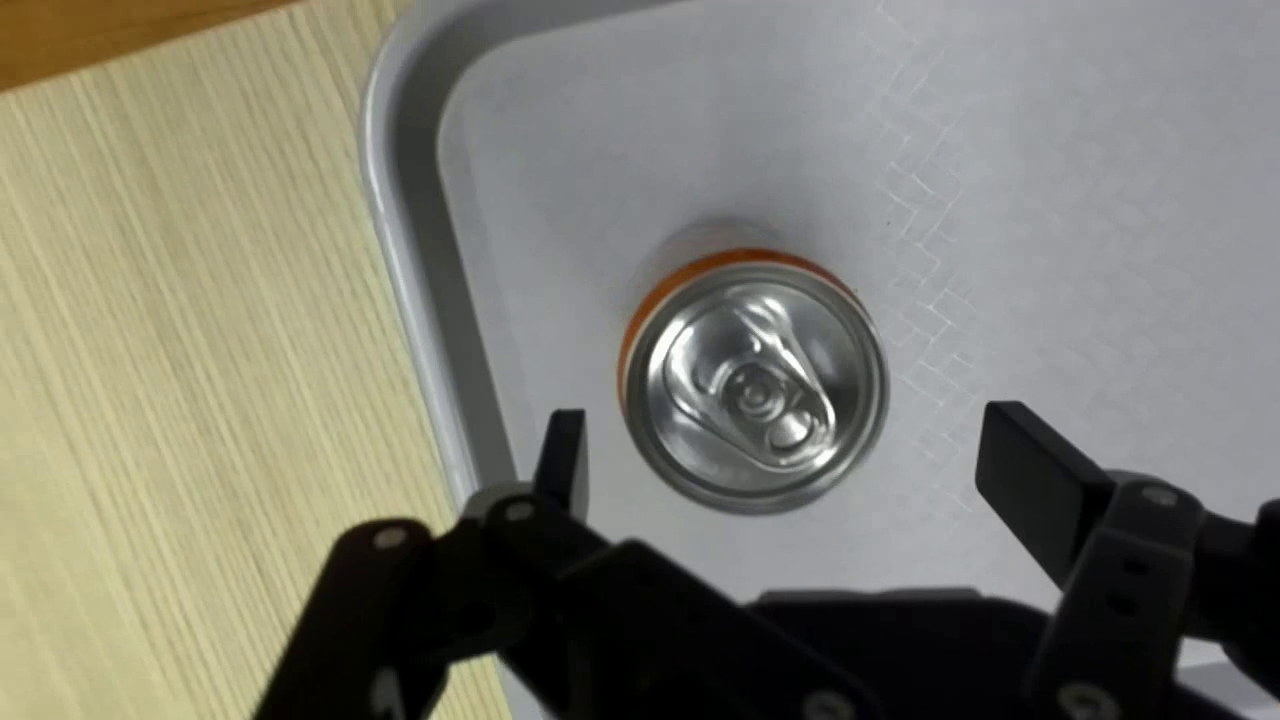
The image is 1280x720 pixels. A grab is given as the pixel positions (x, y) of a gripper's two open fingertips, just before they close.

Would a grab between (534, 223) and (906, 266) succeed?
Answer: No

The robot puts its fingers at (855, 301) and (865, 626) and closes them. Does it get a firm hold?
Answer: No

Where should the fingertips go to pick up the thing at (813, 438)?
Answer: [[592, 409], [895, 299]]

